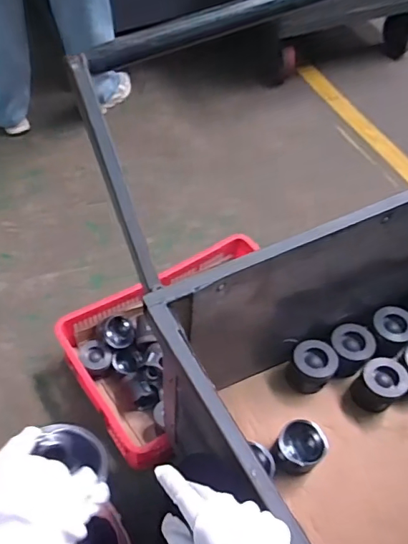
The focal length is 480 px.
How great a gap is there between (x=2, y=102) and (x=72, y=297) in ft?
2.515

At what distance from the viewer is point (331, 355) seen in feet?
3.203

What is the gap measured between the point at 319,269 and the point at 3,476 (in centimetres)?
58.4

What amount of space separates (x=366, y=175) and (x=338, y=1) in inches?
20.56

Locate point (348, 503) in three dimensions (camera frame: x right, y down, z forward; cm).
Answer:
(27.0, 43.2, 87.6)

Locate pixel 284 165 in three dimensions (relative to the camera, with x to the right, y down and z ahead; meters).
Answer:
(0.275, -0.359, 1.891)

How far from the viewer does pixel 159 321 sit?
0.633 meters

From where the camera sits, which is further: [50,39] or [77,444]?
[50,39]

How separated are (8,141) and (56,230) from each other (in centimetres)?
58.4

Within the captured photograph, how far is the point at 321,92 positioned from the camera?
6.897 feet

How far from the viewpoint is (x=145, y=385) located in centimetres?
117.8

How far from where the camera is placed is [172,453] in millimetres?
1013

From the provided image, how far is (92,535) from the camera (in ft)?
2.764

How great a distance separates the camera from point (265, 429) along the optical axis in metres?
0.941

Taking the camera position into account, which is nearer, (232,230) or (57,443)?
(57,443)

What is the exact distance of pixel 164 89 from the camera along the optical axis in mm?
2141

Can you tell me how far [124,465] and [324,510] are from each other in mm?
489

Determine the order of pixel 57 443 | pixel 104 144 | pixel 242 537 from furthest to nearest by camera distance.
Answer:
pixel 104 144, pixel 57 443, pixel 242 537

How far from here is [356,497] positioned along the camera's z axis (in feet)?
2.877

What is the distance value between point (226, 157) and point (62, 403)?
1.066m

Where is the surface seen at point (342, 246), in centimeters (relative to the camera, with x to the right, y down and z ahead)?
(19.8, -3.0, 76.0)

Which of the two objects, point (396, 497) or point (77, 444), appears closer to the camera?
point (77, 444)

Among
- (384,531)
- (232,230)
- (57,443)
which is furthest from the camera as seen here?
(232,230)
